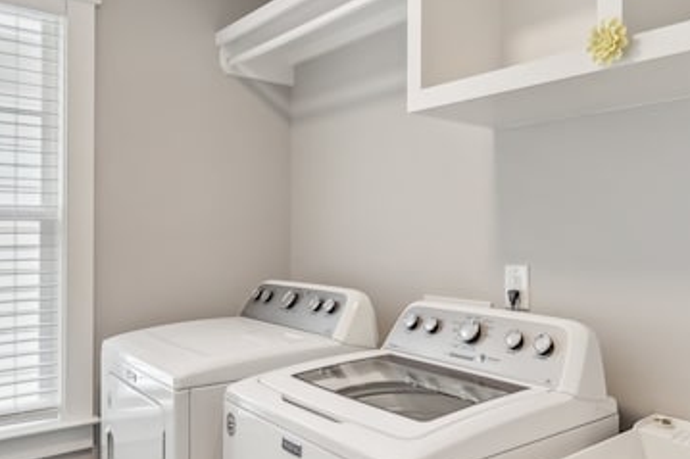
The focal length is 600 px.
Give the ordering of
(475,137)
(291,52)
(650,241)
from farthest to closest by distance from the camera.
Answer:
(291,52), (475,137), (650,241)

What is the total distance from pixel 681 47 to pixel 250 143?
1944 millimetres

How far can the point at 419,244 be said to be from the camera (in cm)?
214

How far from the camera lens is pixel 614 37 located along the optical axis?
3.69 ft

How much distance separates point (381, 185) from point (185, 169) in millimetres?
820

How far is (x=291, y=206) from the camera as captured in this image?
2832mm

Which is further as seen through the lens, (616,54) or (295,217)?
(295,217)

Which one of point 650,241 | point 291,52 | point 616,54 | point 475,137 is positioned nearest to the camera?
point 616,54

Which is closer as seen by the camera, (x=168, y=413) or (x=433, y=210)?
(x=168, y=413)

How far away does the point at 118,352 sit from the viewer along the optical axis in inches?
79.9

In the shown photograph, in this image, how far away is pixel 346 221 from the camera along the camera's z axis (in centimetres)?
249

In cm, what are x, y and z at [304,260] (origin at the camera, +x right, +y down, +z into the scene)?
(-17, 14, 274)

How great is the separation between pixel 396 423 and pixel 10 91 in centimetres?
180

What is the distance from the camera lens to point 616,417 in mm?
1439

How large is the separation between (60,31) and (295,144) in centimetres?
100

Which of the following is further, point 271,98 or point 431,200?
point 271,98

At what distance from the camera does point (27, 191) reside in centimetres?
221

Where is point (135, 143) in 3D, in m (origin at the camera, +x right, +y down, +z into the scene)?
(-0.80, -0.33, 2.42)

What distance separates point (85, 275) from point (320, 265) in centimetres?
91

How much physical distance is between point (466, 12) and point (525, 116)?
34 centimetres

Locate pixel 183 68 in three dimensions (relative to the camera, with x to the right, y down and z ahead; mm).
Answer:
(-646, -652, 2536)

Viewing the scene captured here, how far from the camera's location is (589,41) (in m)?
1.18

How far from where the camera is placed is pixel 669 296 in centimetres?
143
